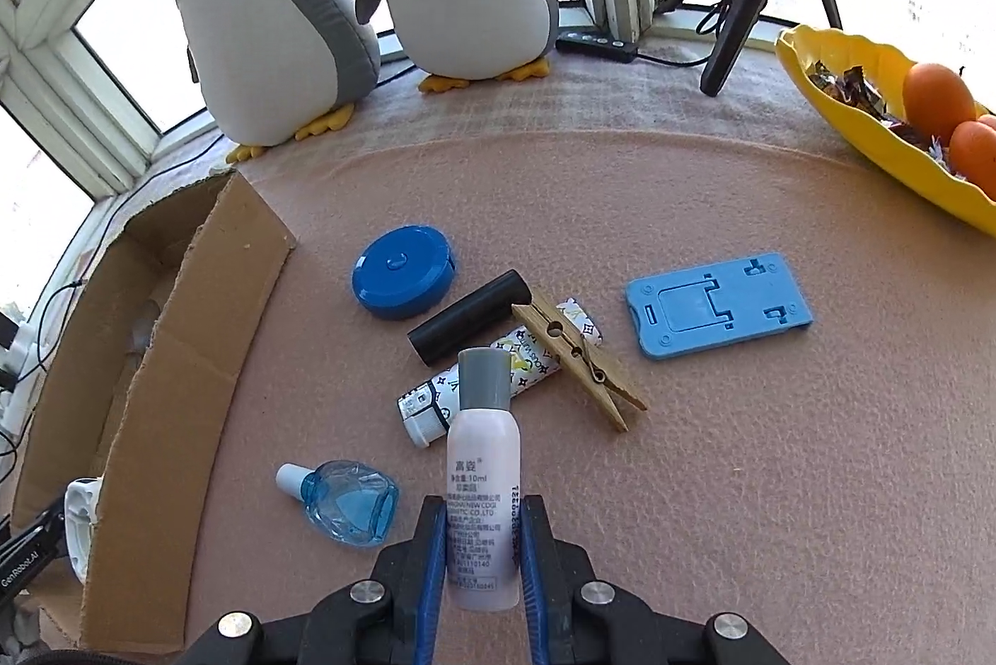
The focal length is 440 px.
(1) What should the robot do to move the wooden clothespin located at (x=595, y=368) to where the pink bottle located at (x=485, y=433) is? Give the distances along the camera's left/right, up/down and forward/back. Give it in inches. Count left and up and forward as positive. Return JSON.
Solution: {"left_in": 1.5, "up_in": -0.7, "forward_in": -1.4}
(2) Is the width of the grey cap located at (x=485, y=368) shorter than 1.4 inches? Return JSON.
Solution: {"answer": true}
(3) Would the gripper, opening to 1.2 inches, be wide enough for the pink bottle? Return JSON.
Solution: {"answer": true}
